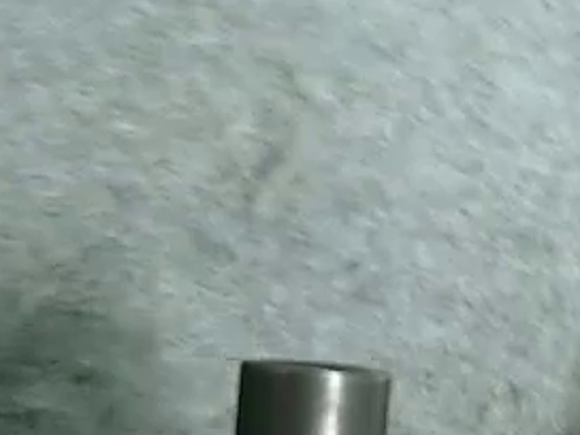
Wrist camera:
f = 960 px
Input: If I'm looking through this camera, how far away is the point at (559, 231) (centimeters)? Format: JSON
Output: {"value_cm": 27.3}
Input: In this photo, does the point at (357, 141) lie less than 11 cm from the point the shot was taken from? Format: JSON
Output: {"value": false}
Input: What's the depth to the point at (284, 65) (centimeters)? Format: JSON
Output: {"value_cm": 28.1}
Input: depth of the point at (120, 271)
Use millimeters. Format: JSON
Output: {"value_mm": 226}
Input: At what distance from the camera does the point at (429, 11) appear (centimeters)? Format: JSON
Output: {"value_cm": 31.3}
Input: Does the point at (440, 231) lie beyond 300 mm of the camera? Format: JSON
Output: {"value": false}
